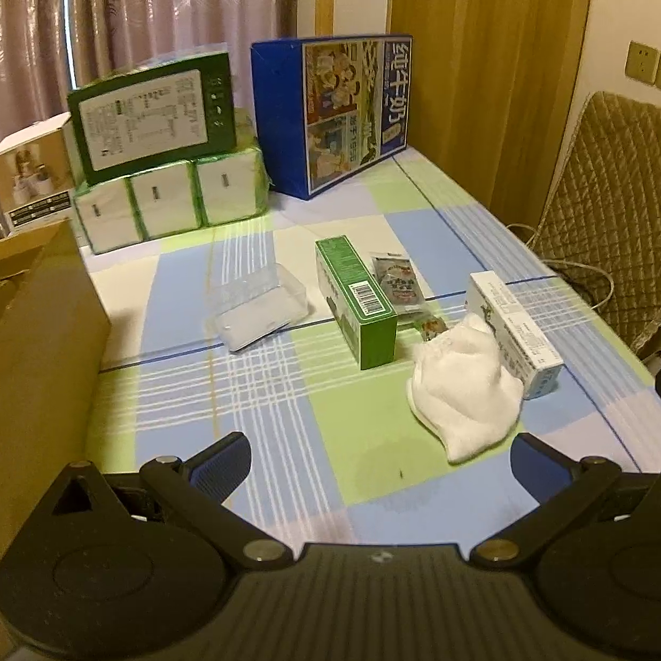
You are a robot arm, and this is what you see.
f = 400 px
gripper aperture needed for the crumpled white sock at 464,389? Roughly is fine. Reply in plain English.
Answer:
The crumpled white sock at 464,389 has a width of 8 centimeters.
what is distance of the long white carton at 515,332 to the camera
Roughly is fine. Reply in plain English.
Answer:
In this image, the depth of the long white carton at 515,332 is roughly 31 centimeters.
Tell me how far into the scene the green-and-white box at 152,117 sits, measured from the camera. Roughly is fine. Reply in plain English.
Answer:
Seen from the camera, the green-and-white box at 152,117 lies at a depth of 35 centimeters.
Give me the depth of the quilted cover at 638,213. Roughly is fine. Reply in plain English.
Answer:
Seen from the camera, the quilted cover at 638,213 lies at a depth of 67 centimeters.
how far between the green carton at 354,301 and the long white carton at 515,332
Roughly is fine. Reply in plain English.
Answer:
The distance from the green carton at 354,301 to the long white carton at 515,332 is 13 centimeters.
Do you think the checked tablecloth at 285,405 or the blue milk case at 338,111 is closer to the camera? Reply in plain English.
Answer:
Out of the checked tablecloth at 285,405 and the blue milk case at 338,111, closest to the camera is the checked tablecloth.
